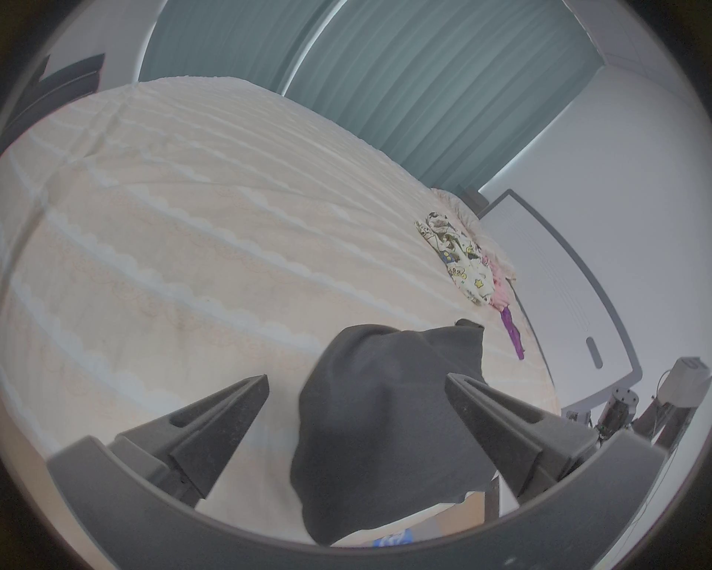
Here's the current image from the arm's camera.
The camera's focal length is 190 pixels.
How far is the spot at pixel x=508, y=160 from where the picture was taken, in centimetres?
125.6 cm.
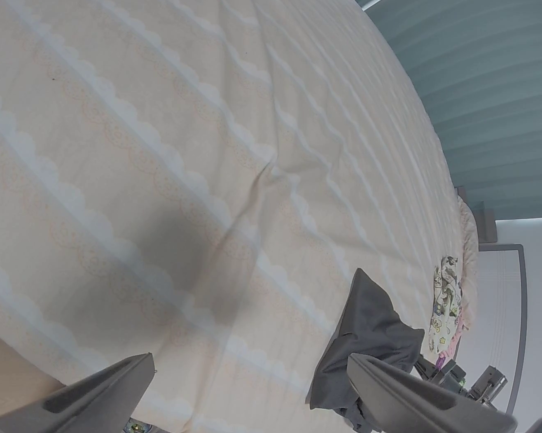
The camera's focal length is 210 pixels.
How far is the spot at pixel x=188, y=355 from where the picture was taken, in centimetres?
13.6 cm.
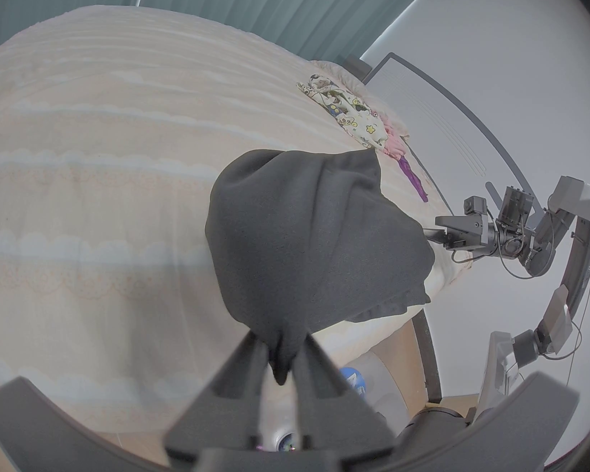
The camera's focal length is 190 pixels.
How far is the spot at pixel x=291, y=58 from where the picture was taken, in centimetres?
71.4 cm.
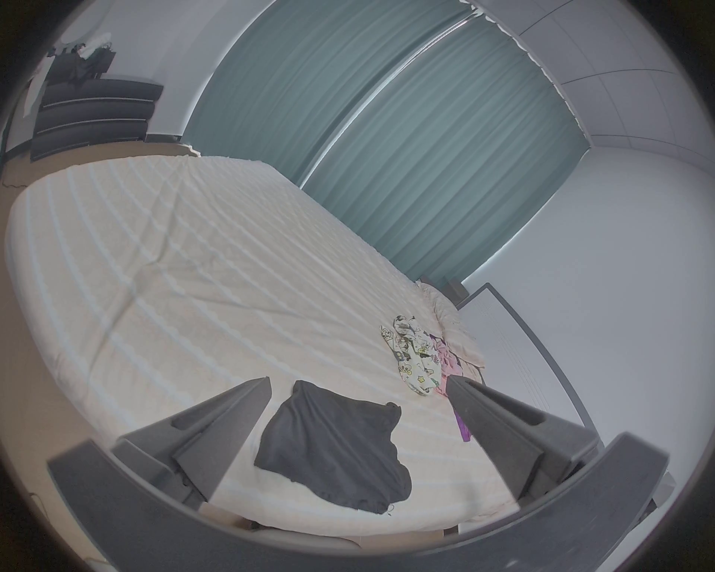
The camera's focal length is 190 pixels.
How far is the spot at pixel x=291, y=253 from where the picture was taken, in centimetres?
65.6 cm.
